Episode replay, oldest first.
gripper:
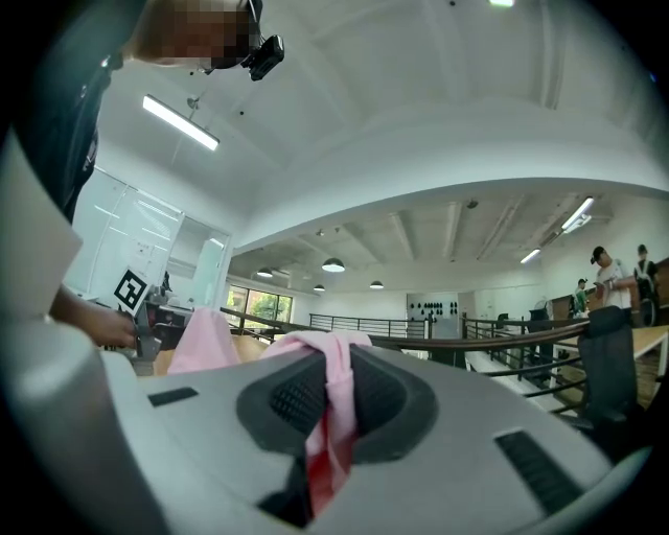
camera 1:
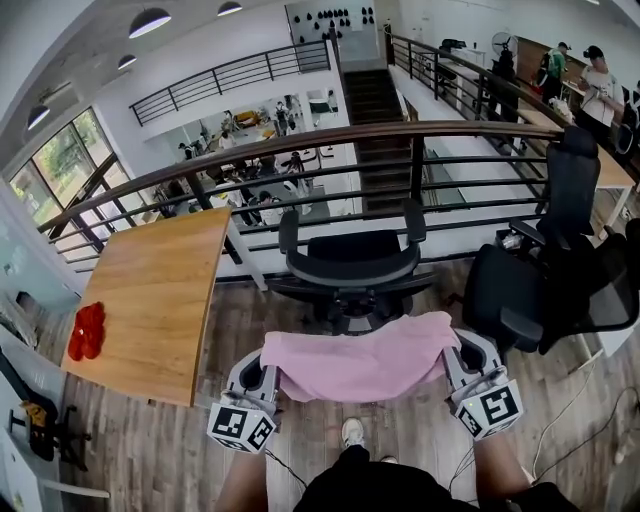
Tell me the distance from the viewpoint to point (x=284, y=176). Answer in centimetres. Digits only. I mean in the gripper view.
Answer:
283
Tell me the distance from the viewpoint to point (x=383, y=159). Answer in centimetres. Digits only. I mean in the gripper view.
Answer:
162
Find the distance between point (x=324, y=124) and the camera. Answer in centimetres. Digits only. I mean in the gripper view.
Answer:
207
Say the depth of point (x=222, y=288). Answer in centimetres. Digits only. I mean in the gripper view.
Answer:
261
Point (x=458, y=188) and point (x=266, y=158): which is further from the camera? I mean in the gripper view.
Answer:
point (x=266, y=158)
